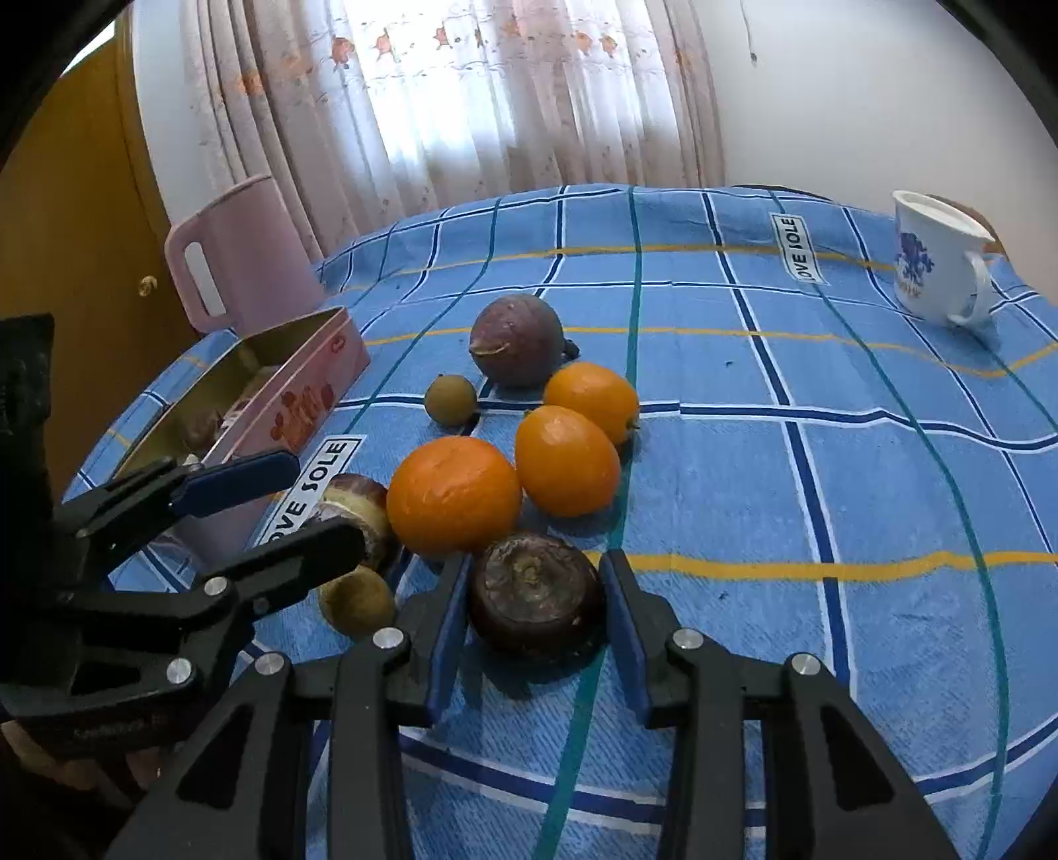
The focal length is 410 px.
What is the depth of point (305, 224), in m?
0.842
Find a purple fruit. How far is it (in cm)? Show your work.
Pixel: (520, 344)
Edge pixels: (483, 372), (554, 311)
Size in the image = √((554 - 483)² + (372 - 311)²) = 94 px
True size ≈ 4.7 cm
Depth = focal length × true size / size in the image = 410 × 4.7 / 94 = 20.5 cm
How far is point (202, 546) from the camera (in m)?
0.148
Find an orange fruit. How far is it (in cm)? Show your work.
Pixel: (567, 464)
Edge pixels: (567, 409), (567, 516)
Size in the image = 516 - 409 = 107 px
True size ≈ 3.7 cm
Depth = focal length × true size / size in the image = 410 × 3.7 / 107 = 14.2 cm
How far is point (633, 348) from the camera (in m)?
0.222
